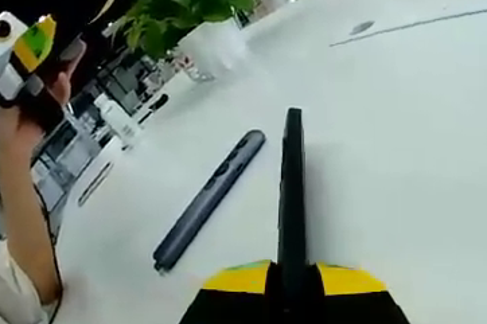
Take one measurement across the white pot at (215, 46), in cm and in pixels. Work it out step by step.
Real size ≈ 14.2 cm
Edge pixels: (193, 65), (239, 29)
Size in the image = √((239 - 193)² + (65 - 29)²) = 58 px
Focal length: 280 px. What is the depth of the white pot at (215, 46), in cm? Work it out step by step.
Depth = focal length × real size / size in the image = 280 × 14.2 / 58 = 68.6 cm
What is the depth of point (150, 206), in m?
0.317
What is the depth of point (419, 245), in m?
0.107
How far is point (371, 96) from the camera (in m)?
0.220
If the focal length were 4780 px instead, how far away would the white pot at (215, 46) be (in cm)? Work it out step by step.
Depth = focal length × real size / size in the image = 4780 × 14.2 / 58 = 1170.3 cm
